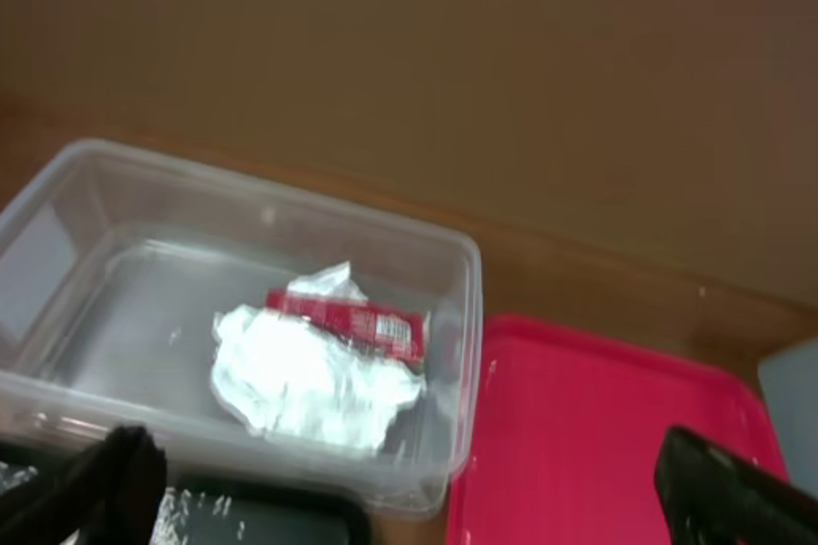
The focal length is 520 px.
Prompt: Is the red tray at (585, 396) located on the left relative to the gripper in this image? Yes or no?
Response: No

Prompt: What's the planar correction from the current tool axis to the black tray at (277, 518)? Round it.
Response: Left: 9cm, then down: 23cm

Prompt: Depth reading at the red tray at (585, 396)? Round it.
Response: About 46cm

Prompt: How far forward, along the gripper's axis, is the black tray at (277, 518) from the tips of the jaws? Round it.
Response: About 17cm

